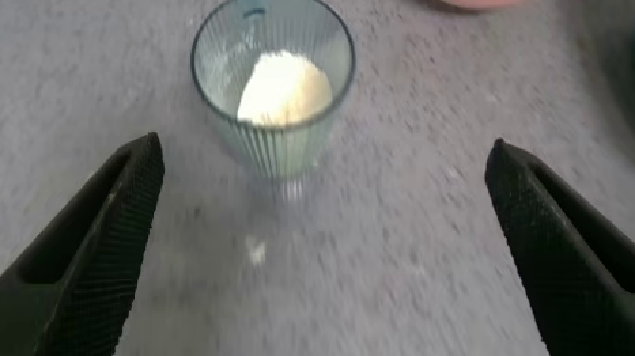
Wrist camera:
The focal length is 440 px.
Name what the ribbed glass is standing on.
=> a grey speckled surface
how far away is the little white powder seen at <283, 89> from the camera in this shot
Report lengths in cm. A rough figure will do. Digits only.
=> 26
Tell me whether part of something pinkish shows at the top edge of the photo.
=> Yes, part of a pinkish object shows at the top edge.
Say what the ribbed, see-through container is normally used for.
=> holding drinks
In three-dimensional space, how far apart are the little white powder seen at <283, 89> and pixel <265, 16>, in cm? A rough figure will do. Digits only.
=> 4
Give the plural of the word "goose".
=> The plural of "goose" is "geese".
